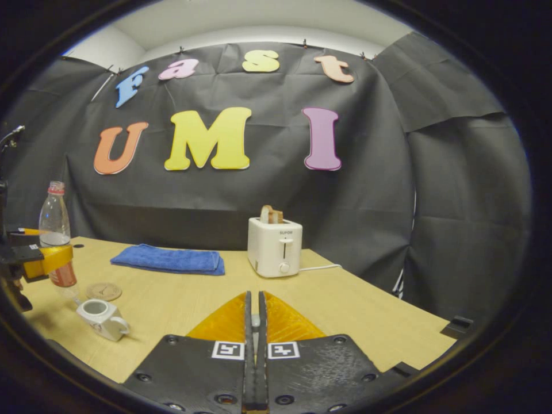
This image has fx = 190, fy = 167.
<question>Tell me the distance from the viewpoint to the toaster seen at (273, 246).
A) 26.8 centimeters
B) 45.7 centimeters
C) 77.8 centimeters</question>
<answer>B)</answer>
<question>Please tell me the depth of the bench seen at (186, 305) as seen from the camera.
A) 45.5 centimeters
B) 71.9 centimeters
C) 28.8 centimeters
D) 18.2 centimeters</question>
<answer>C)</answer>
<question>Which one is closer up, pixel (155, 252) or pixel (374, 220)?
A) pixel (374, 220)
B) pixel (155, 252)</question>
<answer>B)</answer>
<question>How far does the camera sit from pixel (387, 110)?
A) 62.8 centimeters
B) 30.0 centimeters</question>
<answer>A)</answer>
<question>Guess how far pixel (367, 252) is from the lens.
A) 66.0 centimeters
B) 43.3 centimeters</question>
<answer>A)</answer>
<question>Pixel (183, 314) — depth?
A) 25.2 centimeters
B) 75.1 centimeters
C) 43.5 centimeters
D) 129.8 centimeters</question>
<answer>A)</answer>
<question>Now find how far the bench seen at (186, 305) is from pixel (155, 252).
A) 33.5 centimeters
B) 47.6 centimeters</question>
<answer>A)</answer>
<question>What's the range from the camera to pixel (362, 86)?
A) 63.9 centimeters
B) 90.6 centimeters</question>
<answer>A)</answer>
